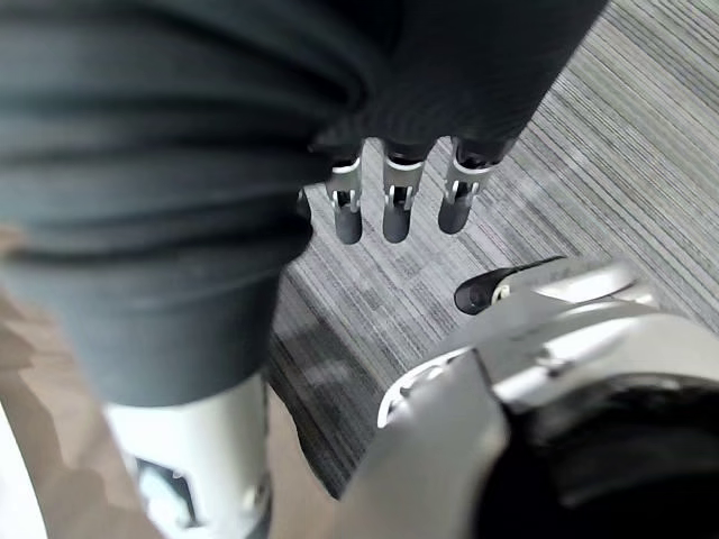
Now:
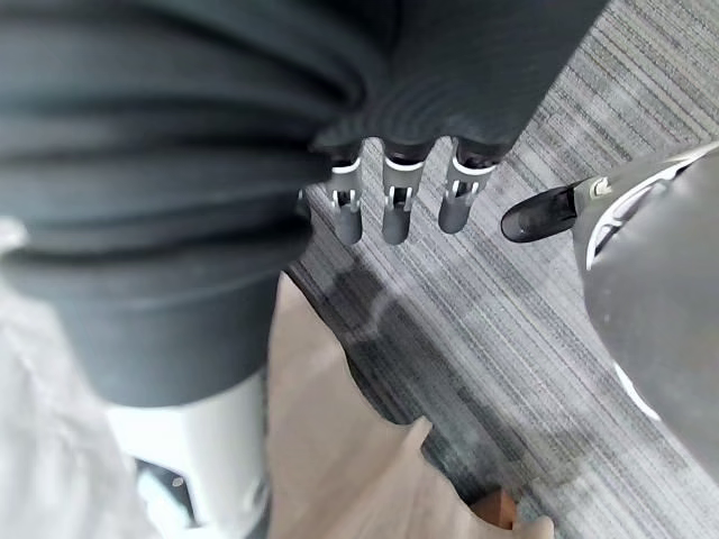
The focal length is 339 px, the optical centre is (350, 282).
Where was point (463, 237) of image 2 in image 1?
[421, 307]
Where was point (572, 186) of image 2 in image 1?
[515, 269]
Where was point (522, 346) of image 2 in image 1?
hidden
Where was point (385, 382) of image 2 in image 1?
[347, 445]
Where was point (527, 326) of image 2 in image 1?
hidden
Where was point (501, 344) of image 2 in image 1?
hidden
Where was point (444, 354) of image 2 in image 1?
hidden
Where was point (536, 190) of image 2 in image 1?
[485, 267]
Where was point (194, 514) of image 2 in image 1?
on the gripper
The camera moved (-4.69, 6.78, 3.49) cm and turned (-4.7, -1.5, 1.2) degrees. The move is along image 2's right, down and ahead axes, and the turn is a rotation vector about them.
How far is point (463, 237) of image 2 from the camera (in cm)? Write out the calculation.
Match in image 1: (421, 307)
Lens distortion: small
With the camera's turn undone = (421, 307) rotated by (4.7, 1.5, -1.2) degrees = (430, 278)
Shift in y = 278 - 237 = 41 px
Pixels from centre = 278 - 282 = -4 px
Depth = (focal length × move down - pixels from centre × move ahead) / shift = (339 × 6.78 - (-4) × 3.49) / 41 = (2298.42 - (-13.96)) / 41 = 2312.38 / 41 = 56.4 cm
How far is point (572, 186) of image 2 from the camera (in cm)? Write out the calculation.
Match in image 1: (515, 269)
Lens distortion: small
With the camera's turn undone = (515, 269) rotated by (4.7, 1.5, -1.2) degrees = (527, 237)
Shift in y = 237 - 186 = 51 px
Pixels from centre = 237 - 282 = -45 px
Depth = (focal length × move down - pixels from centre × move ahead) / shift = (339 × 6.78 - (-45) × 3.49) / 51 = (2298.42 - (-157.05)) / 51 = 2455.47 / 51 = 48.1 cm
